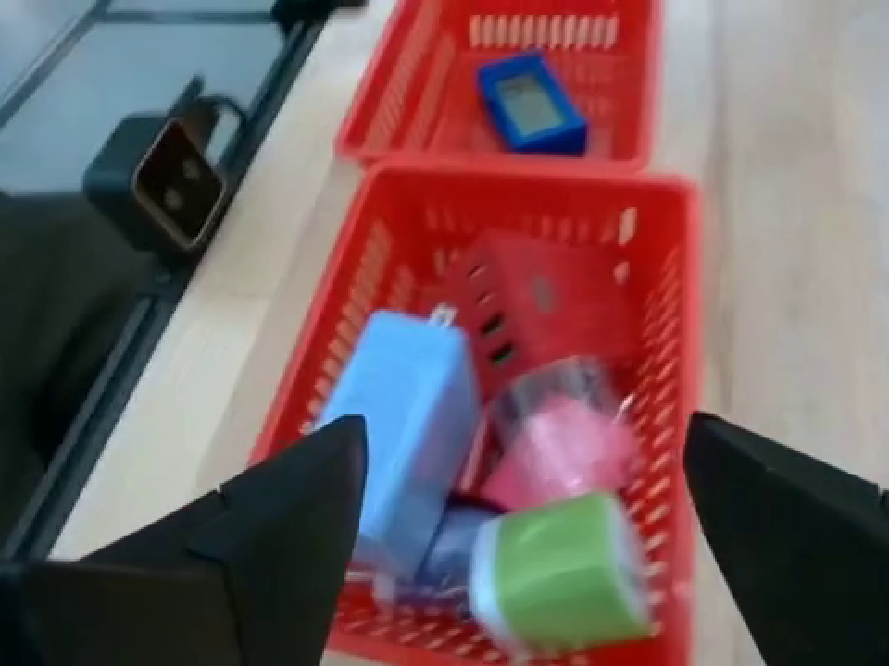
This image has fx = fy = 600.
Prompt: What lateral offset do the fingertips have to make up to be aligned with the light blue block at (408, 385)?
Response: left by 24 mm

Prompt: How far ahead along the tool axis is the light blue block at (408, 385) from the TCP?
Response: 34 mm

